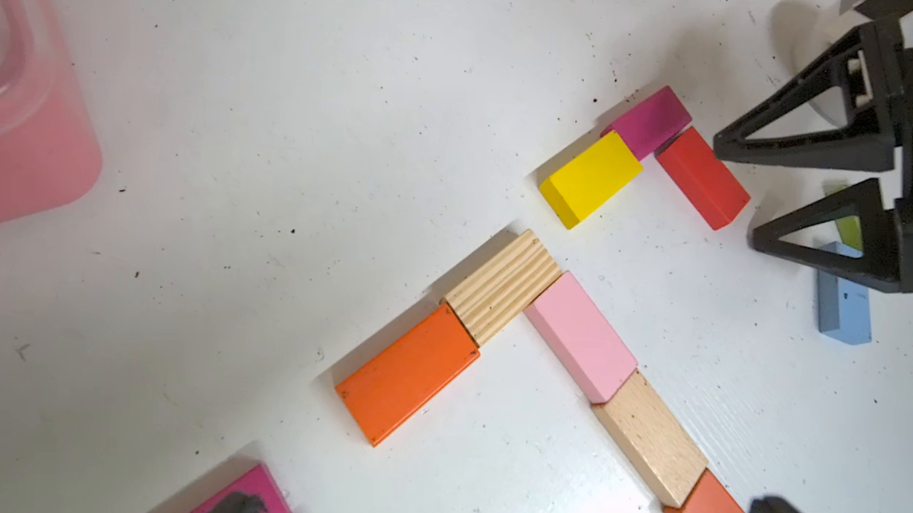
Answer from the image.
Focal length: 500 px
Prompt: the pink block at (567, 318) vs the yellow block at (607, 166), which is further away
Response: yellow block

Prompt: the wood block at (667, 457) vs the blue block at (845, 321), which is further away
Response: blue block

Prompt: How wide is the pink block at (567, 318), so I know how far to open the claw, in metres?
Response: 0.032

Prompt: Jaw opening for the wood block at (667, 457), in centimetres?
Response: 3.1

